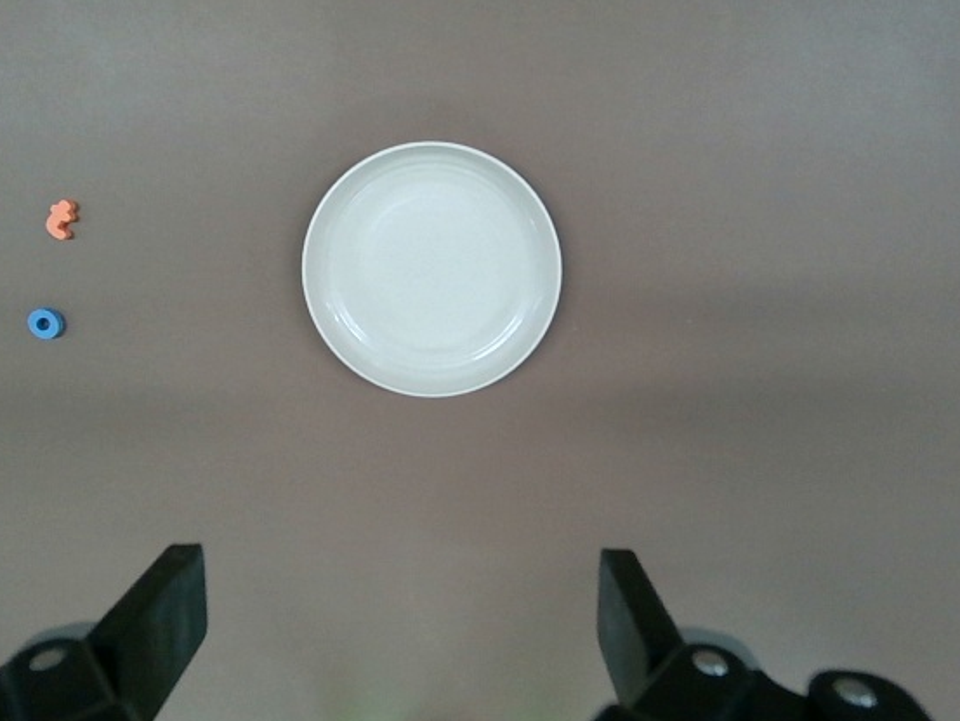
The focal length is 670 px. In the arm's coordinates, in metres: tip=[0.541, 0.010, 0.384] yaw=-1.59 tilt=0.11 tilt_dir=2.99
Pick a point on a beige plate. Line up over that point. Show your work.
Beige plate: at (433, 270)
Going straight down, the gripper lands at: (440, 287)
Gap right in the image ≈ -0.005 m
Gap up in the image ≈ 0.015 m
Image right, in the arm's axes = (cos(yaw), sin(yaw)) = (cos(-1.59), sin(-1.59)) = (-0.019, -1.000)
Image up, in the arm's axes = (-sin(yaw), cos(yaw)) = (1.000, -0.019)
Move = gap right · image right + gap up · image up = -0.005 · (-0.019, -1.000) + 0.015 · (1.000, -0.019) = (0.015, 0.005) m
New position = tip + move = (0.541, 0.010) + (0.015, 0.005) = (0.556, 0.015) m
Distance to move = √(0.015² + 0.005²) = 0.016 m
Already lined up (within 0.02 m)? 0.016 < 0.02, so yes
